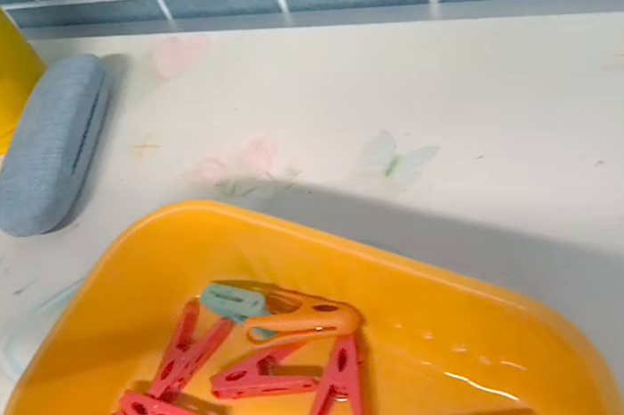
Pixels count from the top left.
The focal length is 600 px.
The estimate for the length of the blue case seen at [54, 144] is 15.3 centimeters.
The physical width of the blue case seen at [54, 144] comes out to 6.2 centimeters.
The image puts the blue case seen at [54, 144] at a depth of 44.3 centimeters.
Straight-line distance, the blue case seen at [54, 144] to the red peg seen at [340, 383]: 27.3 centimeters.
